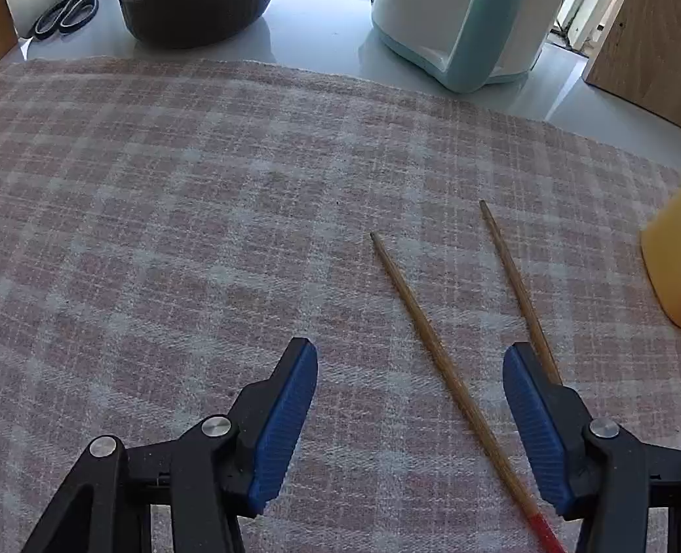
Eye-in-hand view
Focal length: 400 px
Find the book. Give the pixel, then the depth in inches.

I don't see any book in this image.

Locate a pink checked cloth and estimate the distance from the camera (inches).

column 143, row 224, 8.5 inches

